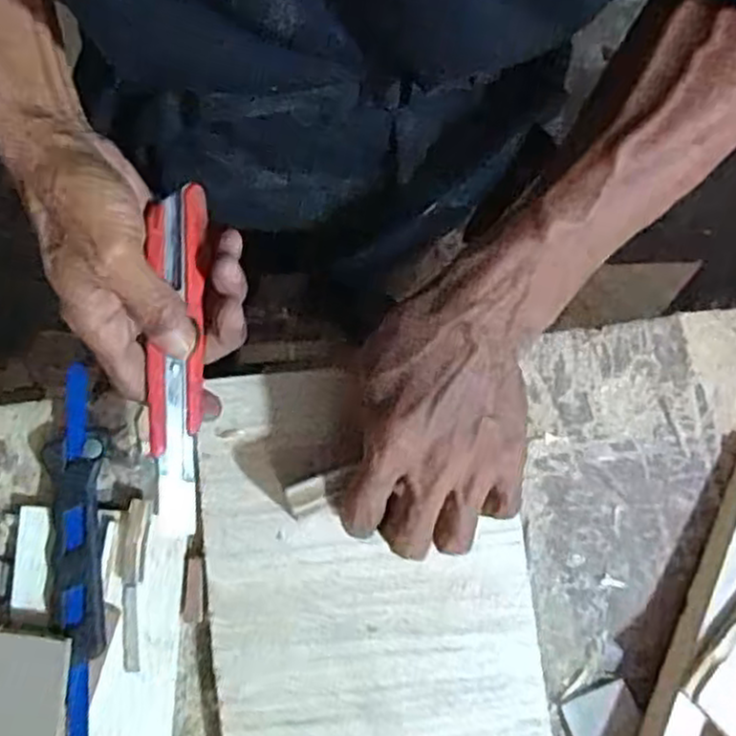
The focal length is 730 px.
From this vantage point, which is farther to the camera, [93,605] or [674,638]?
[674,638]

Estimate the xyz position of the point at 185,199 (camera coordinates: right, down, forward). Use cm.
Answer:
(-9.4, -8.6, 35.4)

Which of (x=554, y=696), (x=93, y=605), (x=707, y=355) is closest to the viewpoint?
(x=93, y=605)

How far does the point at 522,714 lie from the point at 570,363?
19.3cm

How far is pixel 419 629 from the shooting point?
0.41 metres

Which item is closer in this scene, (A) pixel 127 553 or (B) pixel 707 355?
(A) pixel 127 553

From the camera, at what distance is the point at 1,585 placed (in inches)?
15.32

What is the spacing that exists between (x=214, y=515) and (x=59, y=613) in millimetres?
95

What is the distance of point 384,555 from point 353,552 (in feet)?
0.06

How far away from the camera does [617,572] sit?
44.2 cm

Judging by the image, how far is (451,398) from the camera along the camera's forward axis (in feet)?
1.12

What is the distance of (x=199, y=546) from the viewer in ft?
1.30

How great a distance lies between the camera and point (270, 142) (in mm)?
376

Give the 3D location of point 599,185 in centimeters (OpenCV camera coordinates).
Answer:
(9.7, -8.1, 33.1)

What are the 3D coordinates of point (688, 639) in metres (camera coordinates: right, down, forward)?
(0.164, 0.142, 0.427)

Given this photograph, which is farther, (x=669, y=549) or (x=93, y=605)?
(x=669, y=549)

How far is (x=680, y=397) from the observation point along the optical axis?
18.21 inches

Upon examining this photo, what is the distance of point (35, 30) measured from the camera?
30.5 cm

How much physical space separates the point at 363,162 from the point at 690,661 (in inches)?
12.36

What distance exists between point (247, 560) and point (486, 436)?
0.15 metres

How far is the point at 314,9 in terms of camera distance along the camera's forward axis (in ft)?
0.86

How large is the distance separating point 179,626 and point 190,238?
212 millimetres

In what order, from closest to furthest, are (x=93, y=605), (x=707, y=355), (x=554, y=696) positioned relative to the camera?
(x=93, y=605)
(x=554, y=696)
(x=707, y=355)
